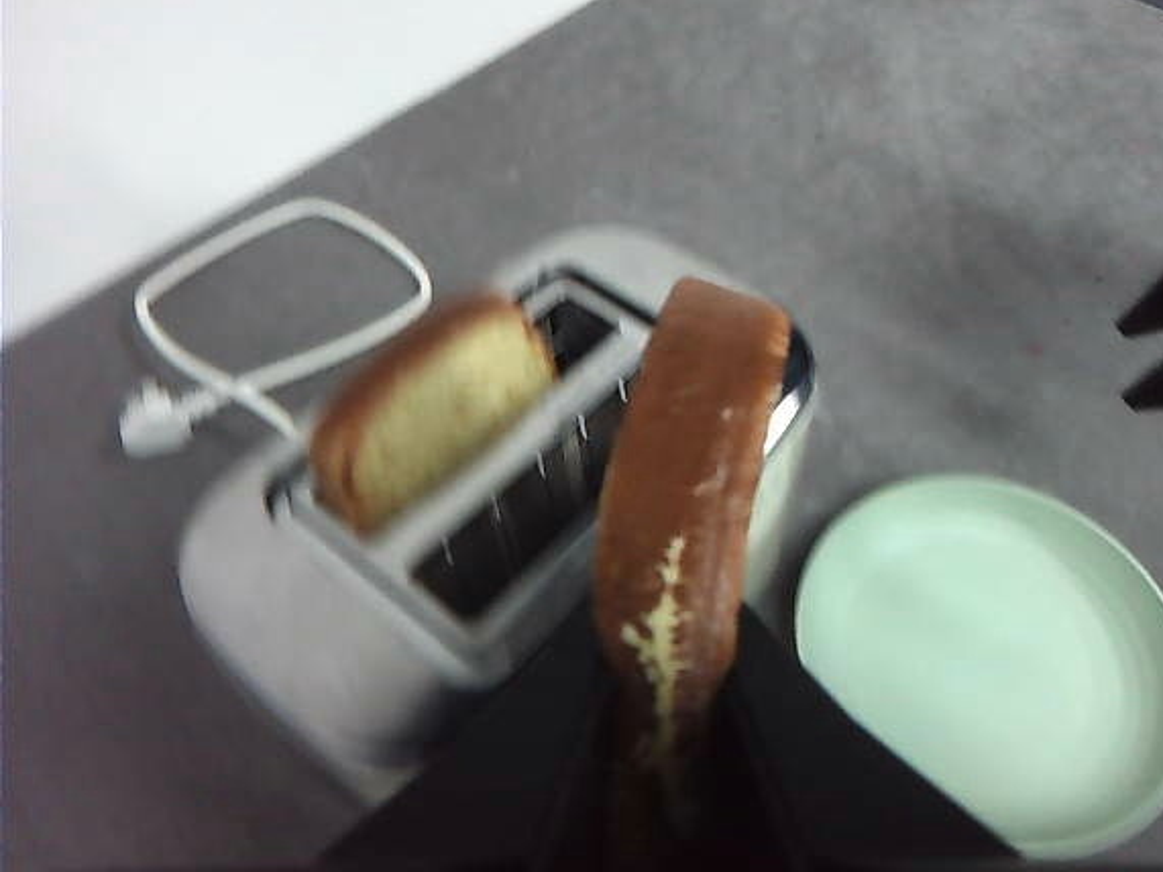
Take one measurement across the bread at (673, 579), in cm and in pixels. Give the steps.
Physical size ≈ 1.5 cm
Opposite edges: (594, 565), (743, 592)
Size in the image = sqrt((743 - 594)^2 + (592 - 565)^2) = 151 px
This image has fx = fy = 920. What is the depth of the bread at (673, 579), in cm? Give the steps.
Distance = focal length * physical size / size in the image = 920 * 1.5 / 151 = 9.1 cm
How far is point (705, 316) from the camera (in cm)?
10.4
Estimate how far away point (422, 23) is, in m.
0.781
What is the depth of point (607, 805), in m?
0.094
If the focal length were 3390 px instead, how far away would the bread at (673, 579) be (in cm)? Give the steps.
Distance = focal length * physical size / size in the image = 3390 * 1.5 / 151 = 33.7 cm
